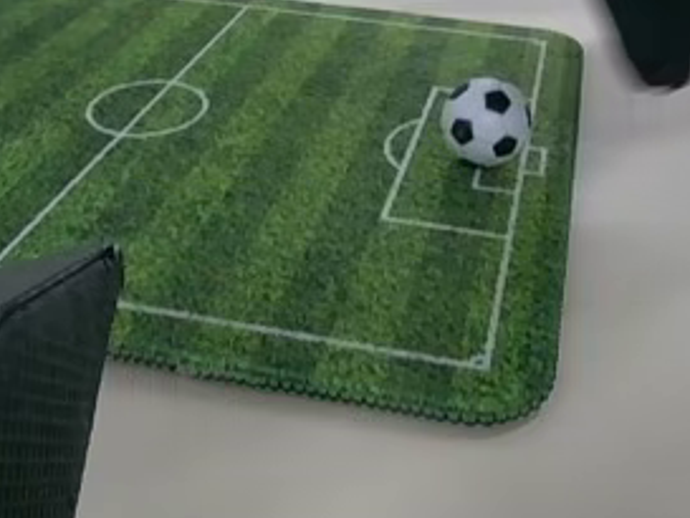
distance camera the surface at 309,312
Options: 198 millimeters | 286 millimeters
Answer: 198 millimeters
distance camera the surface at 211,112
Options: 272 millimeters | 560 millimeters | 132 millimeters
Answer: 272 millimeters
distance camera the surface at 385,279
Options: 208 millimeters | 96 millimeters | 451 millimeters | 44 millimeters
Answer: 208 millimeters
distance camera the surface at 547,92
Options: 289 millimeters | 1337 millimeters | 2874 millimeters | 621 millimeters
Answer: 289 millimeters
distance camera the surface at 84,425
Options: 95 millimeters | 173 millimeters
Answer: 95 millimeters
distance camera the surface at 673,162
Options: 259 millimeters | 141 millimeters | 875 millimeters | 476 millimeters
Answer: 259 millimeters
